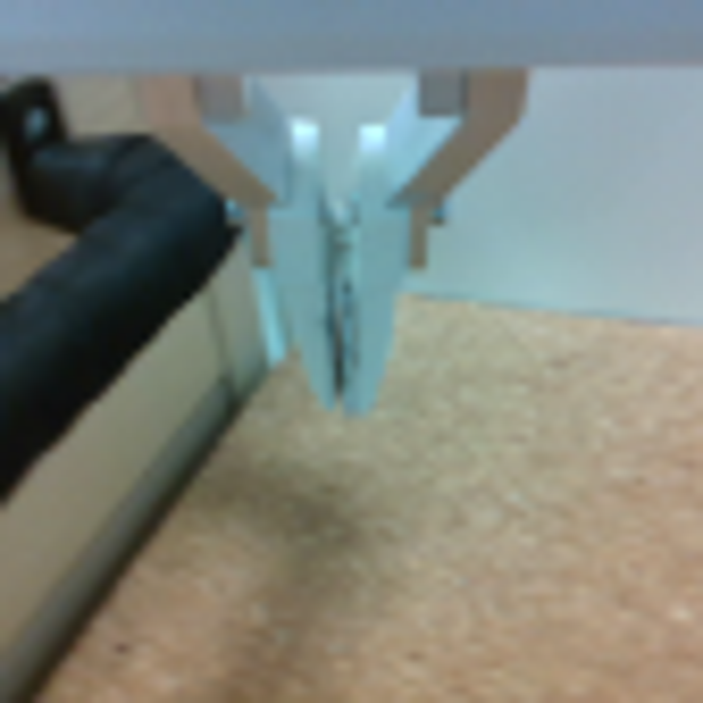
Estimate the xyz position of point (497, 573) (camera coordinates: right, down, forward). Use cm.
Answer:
(4.7, 7.5, 30.1)

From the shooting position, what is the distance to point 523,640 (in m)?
0.281

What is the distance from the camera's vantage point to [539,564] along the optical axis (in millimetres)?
302

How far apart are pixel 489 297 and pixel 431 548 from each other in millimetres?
148

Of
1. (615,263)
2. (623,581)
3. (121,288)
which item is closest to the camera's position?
(121,288)

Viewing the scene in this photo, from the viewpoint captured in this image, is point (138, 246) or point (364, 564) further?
point (364, 564)

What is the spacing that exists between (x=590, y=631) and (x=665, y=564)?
0.129ft

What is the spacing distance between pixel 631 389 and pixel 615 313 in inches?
1.97

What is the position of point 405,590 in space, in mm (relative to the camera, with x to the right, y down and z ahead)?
(15, 80, 298)

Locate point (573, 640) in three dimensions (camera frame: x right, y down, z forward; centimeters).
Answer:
(6.7, 9.1, 28.0)

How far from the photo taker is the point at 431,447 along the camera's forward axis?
349 mm

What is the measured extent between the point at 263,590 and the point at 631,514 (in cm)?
13.3

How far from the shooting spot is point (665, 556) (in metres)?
0.303

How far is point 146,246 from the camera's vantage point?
238 millimetres

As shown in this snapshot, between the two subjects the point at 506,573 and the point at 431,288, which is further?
the point at 431,288

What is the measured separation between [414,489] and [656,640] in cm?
9.8

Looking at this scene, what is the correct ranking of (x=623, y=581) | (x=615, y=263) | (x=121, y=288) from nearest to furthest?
(x=121, y=288) → (x=623, y=581) → (x=615, y=263)

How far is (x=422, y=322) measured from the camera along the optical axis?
0.415 m

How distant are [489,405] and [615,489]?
2.47 inches

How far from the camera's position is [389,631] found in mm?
286

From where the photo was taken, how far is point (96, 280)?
22.9 centimetres

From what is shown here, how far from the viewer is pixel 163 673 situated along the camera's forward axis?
0.921 feet

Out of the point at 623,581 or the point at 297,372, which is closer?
the point at 623,581
